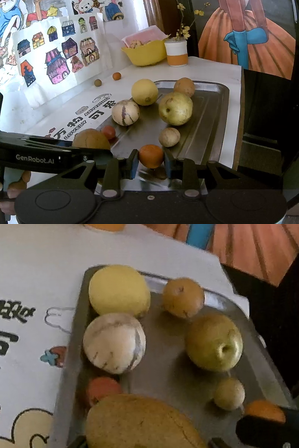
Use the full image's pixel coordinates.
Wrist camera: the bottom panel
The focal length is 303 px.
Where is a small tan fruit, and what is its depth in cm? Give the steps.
Pixel: (228, 393)
Edges: (224, 410), (234, 378)
Size in pixels = sqrt((234 - 224)^2 + (410 - 378)^2) = 34 px
True size ≈ 2.8 cm
Depth = focal length * true size / size in pixels = 303 * 2.8 / 34 = 25.0 cm
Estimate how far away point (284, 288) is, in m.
0.94
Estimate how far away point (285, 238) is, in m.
0.82
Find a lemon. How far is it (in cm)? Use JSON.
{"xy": [119, 289], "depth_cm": 26.1}
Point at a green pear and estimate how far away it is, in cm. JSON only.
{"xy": [213, 341], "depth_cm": 24.5}
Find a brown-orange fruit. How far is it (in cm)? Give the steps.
Pixel: (183, 297)
Edges: (164, 287), (201, 308)
Size in pixels = sqrt((201 - 164)^2 + (308 - 287)^2) = 43 px
True size ≈ 4.6 cm
Depth = focal length * true size / size in pixels = 303 * 4.6 / 43 = 32.4 cm
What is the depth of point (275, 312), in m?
1.00
